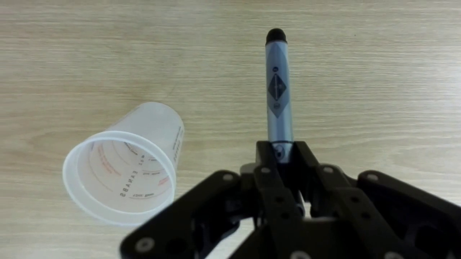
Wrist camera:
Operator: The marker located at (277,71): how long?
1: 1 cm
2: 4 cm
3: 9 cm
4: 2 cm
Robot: 3
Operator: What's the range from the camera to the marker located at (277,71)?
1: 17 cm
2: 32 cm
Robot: 1
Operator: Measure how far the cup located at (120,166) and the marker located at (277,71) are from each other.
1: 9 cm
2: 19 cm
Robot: 2
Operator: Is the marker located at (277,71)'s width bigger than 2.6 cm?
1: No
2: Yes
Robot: 1
